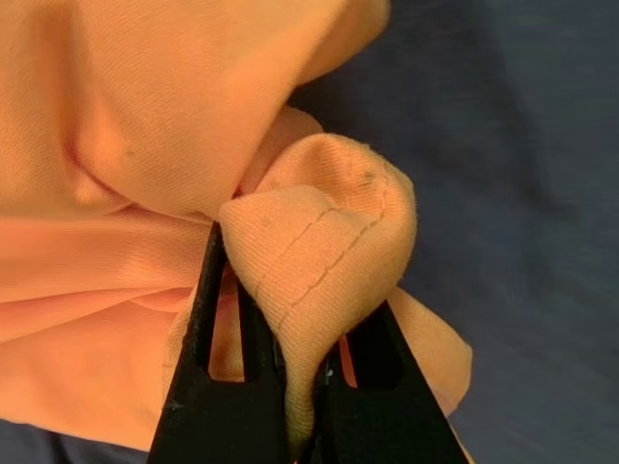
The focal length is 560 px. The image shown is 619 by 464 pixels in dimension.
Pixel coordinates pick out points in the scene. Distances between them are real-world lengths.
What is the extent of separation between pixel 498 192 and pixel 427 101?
3.1cm

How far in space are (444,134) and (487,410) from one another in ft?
0.28

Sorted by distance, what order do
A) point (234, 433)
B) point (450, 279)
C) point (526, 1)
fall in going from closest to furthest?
1. point (234, 433)
2. point (526, 1)
3. point (450, 279)

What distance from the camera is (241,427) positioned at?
0.247 ft

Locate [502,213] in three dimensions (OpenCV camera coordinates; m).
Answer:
(0.051, -0.005, 0.158)

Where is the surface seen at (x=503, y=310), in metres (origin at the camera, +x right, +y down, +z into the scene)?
(0.054, 0.022, 0.166)

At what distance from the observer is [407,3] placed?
0.14 m

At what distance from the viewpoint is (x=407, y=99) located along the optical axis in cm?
14.9

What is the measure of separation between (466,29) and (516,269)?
0.215 feet

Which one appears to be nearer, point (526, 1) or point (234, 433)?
point (234, 433)

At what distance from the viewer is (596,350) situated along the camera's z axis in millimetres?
167

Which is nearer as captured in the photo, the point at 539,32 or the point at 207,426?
the point at 207,426

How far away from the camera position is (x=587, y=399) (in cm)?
17.2

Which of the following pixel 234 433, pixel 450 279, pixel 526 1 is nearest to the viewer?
pixel 234 433

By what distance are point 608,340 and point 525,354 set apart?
0.02m

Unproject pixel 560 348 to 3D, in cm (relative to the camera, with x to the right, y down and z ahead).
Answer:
(7.0, 3.3, 16.8)

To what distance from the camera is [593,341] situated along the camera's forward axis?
16.6 cm

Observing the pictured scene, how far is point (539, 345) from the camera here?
16.9 cm

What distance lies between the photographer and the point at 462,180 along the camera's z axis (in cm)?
15.5

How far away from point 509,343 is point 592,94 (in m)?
0.07

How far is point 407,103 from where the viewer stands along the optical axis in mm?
149

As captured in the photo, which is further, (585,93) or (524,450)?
(524,450)
